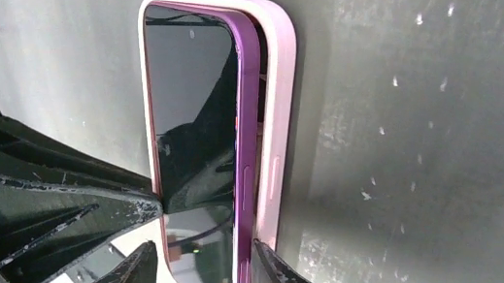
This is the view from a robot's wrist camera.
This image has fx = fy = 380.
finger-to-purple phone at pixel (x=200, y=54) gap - 72 millimetres
